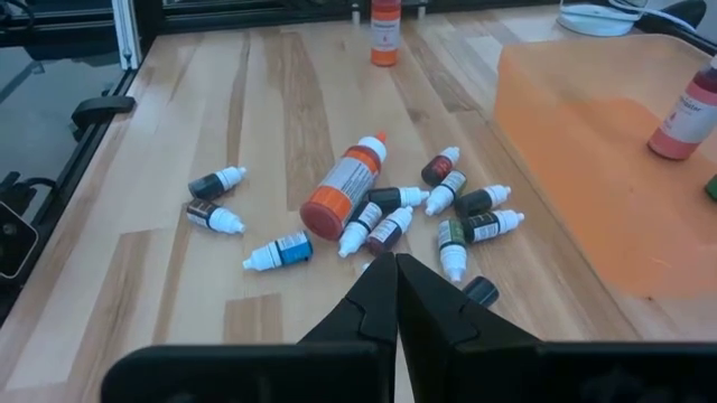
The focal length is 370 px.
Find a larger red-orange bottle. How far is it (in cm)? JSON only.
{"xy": [379, 28], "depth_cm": 44.4}
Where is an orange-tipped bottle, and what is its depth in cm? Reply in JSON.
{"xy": [337, 196], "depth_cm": 26.7}
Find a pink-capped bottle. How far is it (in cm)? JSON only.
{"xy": [686, 128], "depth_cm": 31.3}
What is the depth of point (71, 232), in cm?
28.7
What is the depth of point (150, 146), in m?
0.36
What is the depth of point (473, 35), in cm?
54.0
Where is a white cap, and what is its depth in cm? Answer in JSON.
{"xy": [415, 195], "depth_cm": 29.0}
